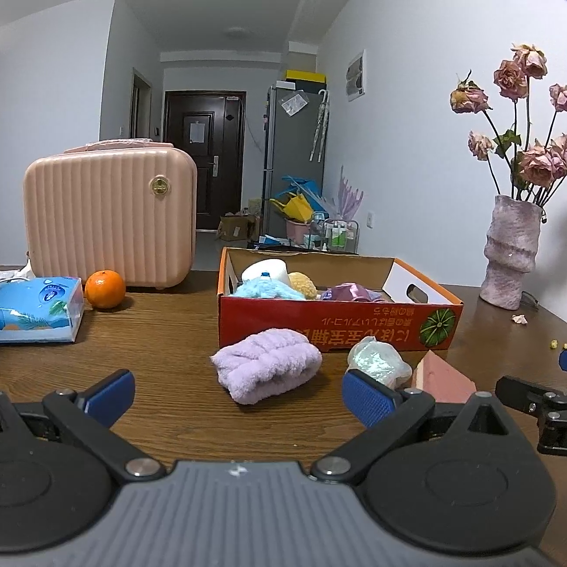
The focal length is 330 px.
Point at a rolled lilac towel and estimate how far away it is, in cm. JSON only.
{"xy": [267, 364], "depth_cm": 27.8}
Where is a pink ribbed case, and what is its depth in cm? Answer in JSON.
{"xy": [110, 215], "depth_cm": 48.2}
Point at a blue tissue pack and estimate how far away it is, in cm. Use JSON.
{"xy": [29, 309], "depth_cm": 34.1}
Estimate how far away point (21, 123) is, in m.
2.181
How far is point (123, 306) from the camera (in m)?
0.484
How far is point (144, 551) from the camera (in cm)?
3.6
